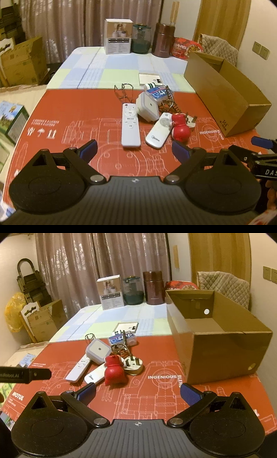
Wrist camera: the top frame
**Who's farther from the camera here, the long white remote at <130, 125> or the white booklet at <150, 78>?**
white booklet

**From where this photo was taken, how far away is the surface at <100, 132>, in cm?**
29.3

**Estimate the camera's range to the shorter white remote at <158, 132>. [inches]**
11.5

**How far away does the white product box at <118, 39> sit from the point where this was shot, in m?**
0.580

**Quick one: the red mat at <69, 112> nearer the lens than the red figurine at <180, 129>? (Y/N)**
N

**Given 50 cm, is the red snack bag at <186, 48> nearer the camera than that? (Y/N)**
N

